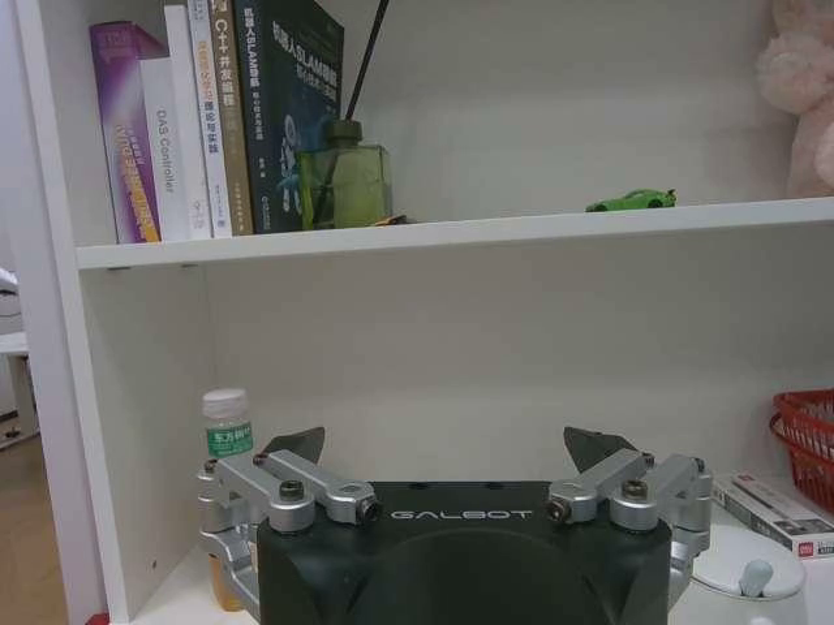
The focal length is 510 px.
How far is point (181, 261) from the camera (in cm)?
43.9
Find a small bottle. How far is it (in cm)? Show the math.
Location: (345, 176)
Edges: (299, 176), (389, 170)
Apparent size = √((389 - 299)² + (176 - 170)²) = 90 px
Actual size ≈ 9.4 cm
Distance = focal length × actual size / apparent size = 510 × 9.4 / 90 = 53.3 cm
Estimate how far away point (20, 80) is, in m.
0.645
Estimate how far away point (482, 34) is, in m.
0.621
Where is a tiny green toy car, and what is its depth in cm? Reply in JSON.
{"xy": [644, 198], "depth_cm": 48.6}
